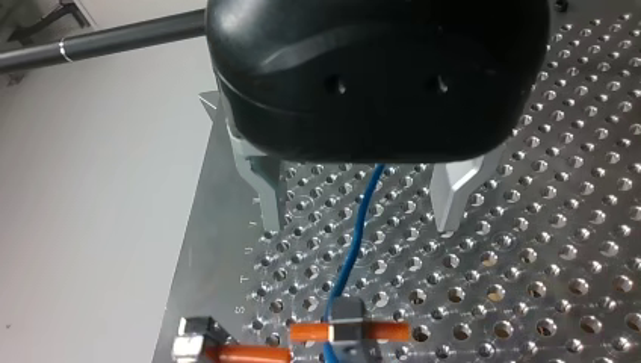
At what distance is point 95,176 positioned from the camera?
4.822 ft

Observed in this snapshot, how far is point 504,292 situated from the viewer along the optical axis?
0.240 meters

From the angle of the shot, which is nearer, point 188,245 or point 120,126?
point 188,245

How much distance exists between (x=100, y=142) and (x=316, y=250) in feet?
4.908

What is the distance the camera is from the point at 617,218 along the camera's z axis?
24.9cm

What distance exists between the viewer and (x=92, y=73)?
183.0 centimetres

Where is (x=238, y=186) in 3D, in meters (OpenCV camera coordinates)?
(-0.062, -0.003, 0.330)

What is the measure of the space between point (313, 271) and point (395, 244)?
0.169 feet

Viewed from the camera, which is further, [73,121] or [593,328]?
[73,121]

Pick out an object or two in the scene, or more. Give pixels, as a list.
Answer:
- small dark block [346,321]

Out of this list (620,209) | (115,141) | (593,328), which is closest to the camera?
(593,328)

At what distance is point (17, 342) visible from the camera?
1.154m

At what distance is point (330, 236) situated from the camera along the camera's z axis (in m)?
0.285

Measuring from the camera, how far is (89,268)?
4.104 feet

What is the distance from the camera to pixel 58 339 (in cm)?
113.5

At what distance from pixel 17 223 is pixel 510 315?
1.580 metres

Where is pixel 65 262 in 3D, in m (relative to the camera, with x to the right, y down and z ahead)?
(-0.718, 0.197, 1.282)

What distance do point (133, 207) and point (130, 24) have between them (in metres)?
0.882
